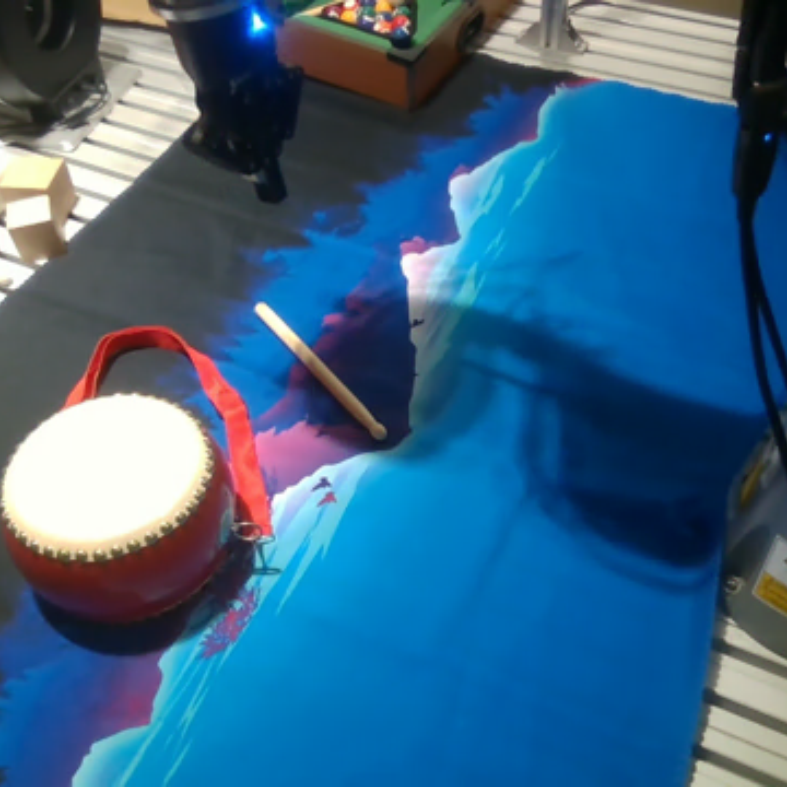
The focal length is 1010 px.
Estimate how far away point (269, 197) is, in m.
0.825
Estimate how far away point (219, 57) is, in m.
0.712
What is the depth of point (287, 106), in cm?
80.5
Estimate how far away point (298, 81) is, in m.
0.803
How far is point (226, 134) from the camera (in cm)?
78.8
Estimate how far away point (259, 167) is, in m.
0.796
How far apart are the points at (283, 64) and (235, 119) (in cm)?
7.2
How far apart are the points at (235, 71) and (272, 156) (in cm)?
10.1
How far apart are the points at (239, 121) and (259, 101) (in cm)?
2.5
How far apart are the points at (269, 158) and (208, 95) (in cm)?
8.9
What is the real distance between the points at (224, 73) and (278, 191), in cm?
13.2
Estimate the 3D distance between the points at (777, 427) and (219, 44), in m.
0.480
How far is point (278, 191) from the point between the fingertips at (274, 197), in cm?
0.8
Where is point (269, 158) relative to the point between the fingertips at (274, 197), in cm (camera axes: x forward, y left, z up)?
-2.6, 0.0, 2.7
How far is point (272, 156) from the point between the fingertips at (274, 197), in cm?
3.9
